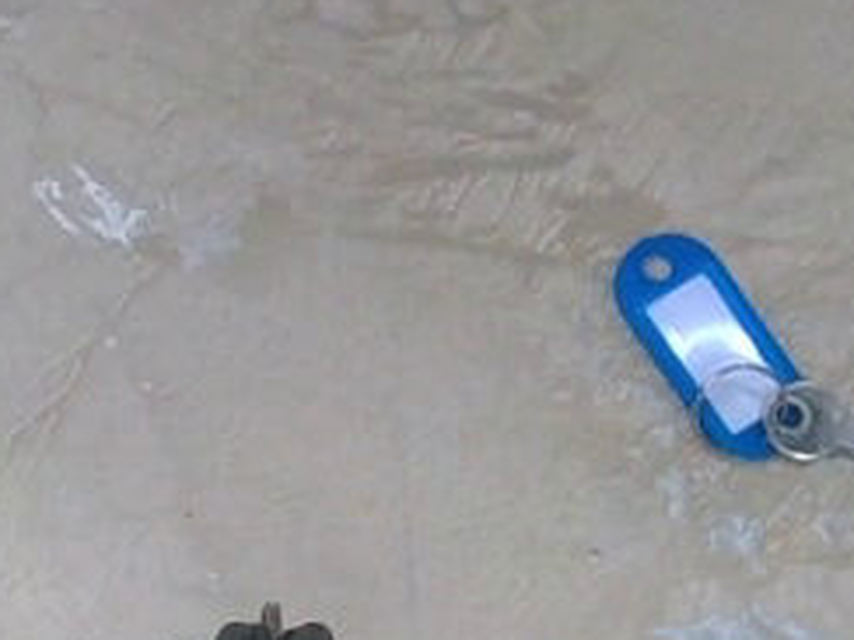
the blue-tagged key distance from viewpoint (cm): 27
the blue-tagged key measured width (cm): 2
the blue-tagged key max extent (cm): 4
